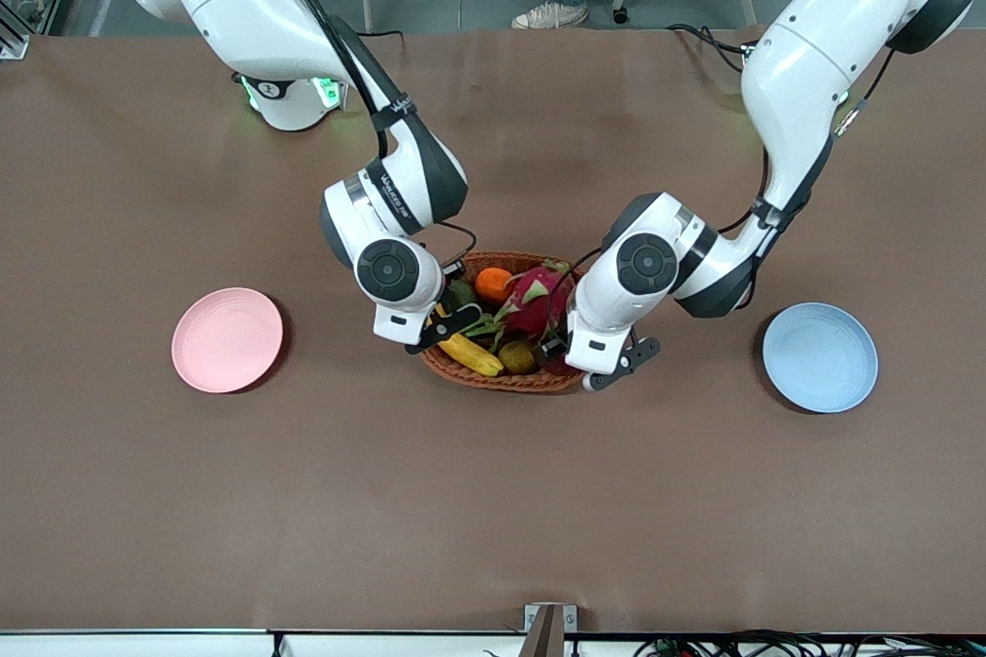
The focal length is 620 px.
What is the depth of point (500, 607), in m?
0.969
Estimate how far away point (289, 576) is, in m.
0.992
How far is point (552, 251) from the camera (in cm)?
118.6
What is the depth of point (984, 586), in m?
0.970
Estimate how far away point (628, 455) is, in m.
1.052
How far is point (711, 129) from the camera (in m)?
1.281
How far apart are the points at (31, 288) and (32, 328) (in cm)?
8.1
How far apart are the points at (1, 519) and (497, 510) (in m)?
0.817
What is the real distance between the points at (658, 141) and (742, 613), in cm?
87.8
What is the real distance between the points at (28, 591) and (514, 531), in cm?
77.0
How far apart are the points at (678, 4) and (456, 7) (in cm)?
88.0
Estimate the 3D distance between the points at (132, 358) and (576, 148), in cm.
91.8
